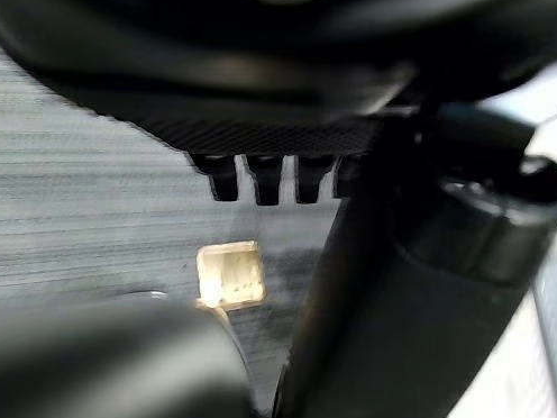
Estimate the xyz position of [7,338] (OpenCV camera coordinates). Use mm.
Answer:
(-64, 31, 81)

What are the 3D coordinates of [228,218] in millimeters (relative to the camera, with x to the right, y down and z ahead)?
(-95, 19, 667)

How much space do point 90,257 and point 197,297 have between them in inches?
7.45

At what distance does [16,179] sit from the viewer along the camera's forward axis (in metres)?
0.599

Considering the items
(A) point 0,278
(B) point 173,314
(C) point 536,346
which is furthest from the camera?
(A) point 0,278

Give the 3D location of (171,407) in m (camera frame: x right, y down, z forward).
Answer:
(-0.027, 0.050, 0.083)

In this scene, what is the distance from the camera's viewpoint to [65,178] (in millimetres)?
617

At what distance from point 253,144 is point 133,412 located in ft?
0.229

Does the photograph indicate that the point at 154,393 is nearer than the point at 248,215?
Yes

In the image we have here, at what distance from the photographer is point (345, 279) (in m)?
0.059

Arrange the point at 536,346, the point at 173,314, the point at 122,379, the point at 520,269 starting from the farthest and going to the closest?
the point at 536,346 → the point at 173,314 → the point at 122,379 → the point at 520,269

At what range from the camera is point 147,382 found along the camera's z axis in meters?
0.084

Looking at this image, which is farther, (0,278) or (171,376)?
(0,278)

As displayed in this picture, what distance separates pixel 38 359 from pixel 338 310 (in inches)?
2.50

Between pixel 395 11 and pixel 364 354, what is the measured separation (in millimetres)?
54

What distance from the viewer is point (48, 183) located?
1.995ft

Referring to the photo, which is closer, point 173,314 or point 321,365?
point 321,365

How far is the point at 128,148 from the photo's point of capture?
65.7 cm

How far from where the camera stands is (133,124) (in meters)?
0.071

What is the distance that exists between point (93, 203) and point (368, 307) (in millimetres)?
652

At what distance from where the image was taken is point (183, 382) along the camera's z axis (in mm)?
86

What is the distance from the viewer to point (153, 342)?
9.1 centimetres

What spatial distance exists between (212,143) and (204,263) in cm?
57.2
